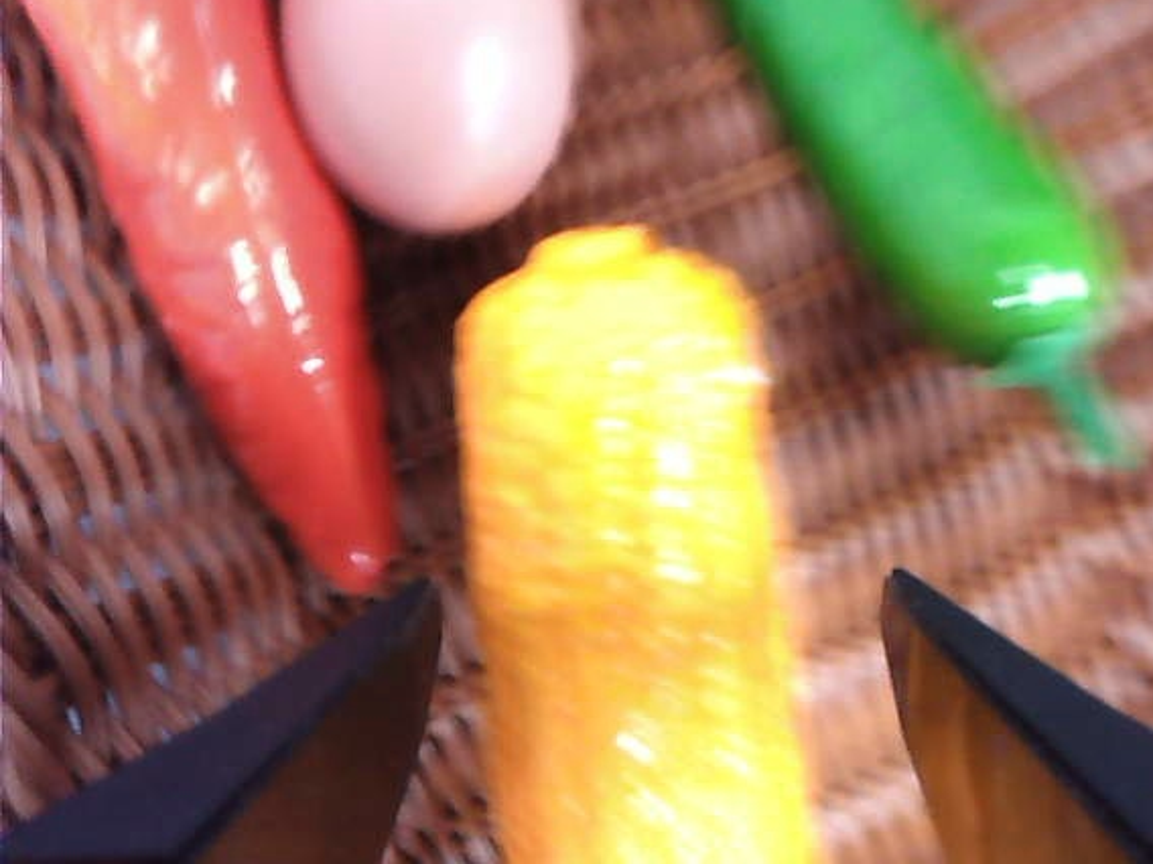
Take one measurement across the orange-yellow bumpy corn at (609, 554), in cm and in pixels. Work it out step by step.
True size ≈ 4.5 cm
Edges: (468, 569), (783, 536)
Apparent size = sqrt((783 - 468)^2 + (569 - 536)^2) = 317 px
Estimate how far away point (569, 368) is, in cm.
11.8
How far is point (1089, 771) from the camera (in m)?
0.075
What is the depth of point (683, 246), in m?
0.168
